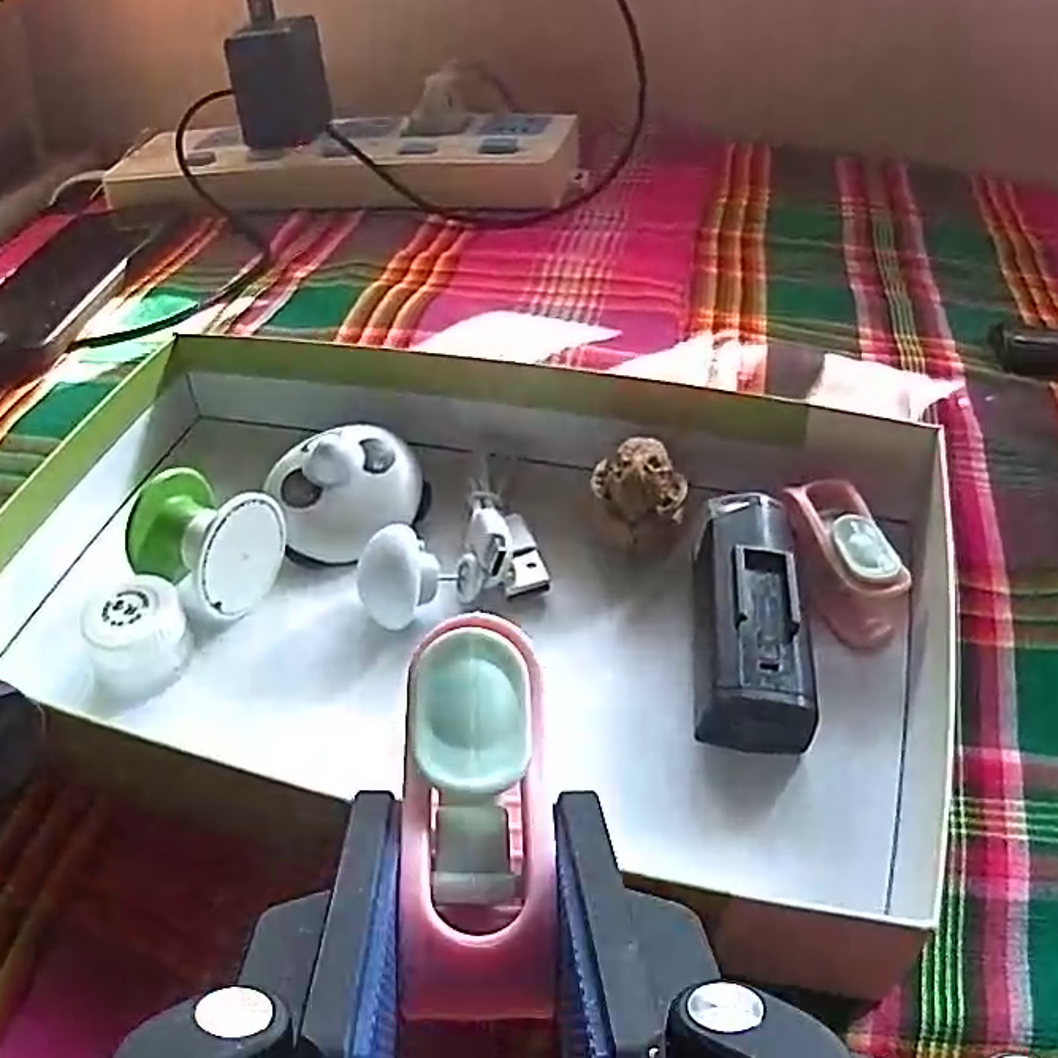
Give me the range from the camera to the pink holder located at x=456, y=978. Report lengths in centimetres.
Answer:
10.1cm.
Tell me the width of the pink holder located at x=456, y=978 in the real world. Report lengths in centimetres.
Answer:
1.7cm.
